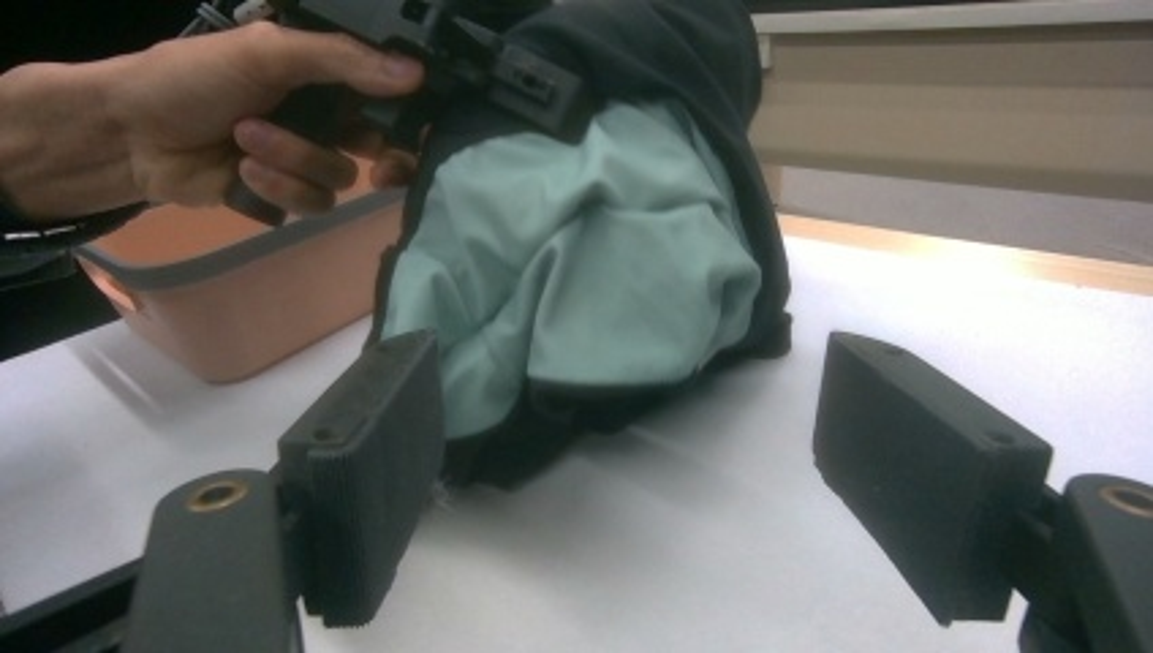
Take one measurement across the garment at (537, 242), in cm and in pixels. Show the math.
Real size ≈ 16.7 cm
Opposite edges: (388, 262), (771, 211)
Apparent size = √((771 − 388)² + (262 − 211)²) = 386 px
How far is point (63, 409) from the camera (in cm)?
37.4
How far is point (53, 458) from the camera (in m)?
0.333
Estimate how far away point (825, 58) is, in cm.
145.6
